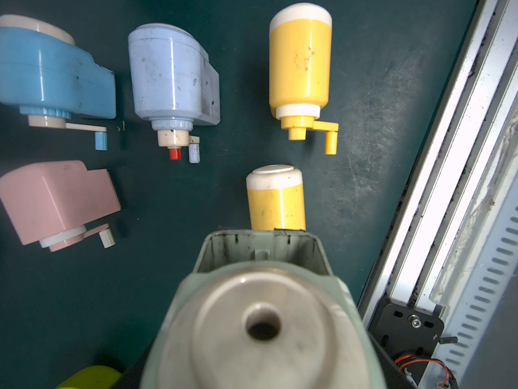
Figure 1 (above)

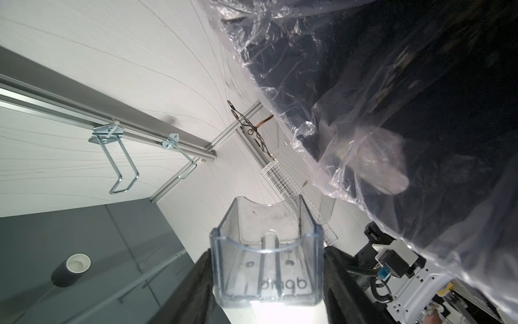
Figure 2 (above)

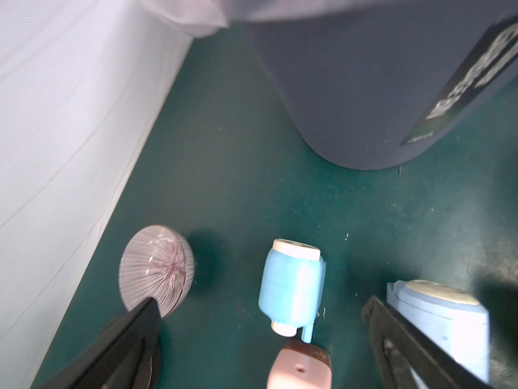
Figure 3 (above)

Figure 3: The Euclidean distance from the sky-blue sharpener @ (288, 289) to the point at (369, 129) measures 14.4 centimetres.
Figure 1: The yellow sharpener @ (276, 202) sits 16.4 centimetres from the camera.
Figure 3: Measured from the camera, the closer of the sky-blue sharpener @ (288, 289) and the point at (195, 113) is the sky-blue sharpener @ (288, 289).
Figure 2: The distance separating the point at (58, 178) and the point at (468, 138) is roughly 74.9 centimetres.
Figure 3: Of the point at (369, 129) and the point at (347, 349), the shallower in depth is the point at (369, 129).
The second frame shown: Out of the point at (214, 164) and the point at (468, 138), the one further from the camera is the point at (214, 164).
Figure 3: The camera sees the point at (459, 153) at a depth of 23.7 centimetres.
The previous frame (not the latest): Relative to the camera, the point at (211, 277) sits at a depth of 8.6 centimetres.
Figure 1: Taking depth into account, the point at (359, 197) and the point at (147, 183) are 24.5 centimetres apart.
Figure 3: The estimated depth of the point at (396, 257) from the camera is 24.3 centimetres.
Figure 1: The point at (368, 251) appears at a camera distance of 25.0 centimetres.
